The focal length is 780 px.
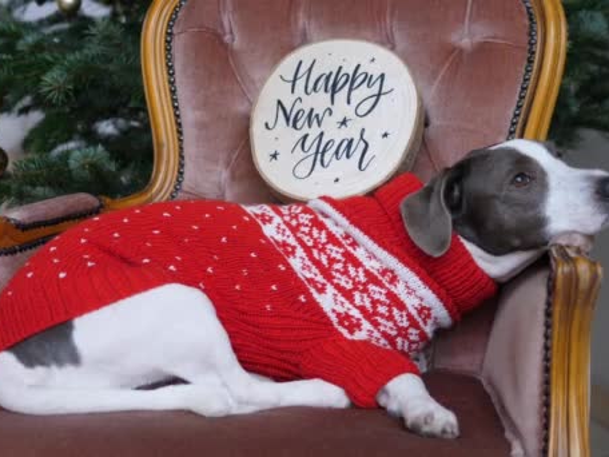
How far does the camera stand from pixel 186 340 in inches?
43.3

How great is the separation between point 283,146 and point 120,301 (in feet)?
1.84

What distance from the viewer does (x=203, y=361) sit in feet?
3.65

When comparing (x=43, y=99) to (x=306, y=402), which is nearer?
(x=306, y=402)

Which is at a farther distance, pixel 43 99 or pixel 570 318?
pixel 43 99

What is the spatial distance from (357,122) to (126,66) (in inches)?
24.6

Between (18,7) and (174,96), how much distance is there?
0.82 metres

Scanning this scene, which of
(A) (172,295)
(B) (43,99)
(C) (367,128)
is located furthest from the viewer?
(B) (43,99)

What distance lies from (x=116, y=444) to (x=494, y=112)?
94cm

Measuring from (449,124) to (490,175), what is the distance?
0.92ft

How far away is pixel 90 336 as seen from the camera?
109 cm

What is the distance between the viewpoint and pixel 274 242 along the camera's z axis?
1268 mm

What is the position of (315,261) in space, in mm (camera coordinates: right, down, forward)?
(18, 52, 1253)

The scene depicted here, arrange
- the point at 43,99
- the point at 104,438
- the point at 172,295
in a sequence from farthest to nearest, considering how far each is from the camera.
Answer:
the point at 43,99 > the point at 172,295 > the point at 104,438

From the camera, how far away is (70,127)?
1.90m

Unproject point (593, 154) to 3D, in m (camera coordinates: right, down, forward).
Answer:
(0.88, -0.23, 2.39)

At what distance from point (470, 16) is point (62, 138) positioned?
0.98 meters

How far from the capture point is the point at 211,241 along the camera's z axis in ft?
4.06

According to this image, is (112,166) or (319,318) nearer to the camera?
(319,318)

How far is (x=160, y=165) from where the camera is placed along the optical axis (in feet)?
5.34

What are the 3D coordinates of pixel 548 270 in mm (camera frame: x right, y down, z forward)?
(336, 58, 1077)

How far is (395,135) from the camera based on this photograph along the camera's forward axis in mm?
1462

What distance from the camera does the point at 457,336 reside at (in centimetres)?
140
